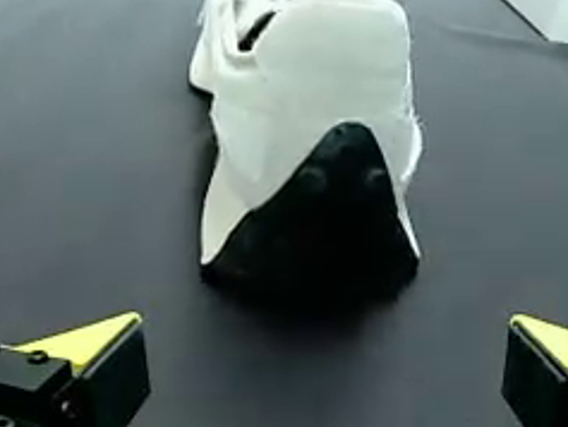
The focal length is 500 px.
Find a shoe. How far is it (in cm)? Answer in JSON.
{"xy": [300, 61], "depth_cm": 15.2}
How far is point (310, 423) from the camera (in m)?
0.15
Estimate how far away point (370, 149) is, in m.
0.16
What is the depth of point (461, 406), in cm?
15.7
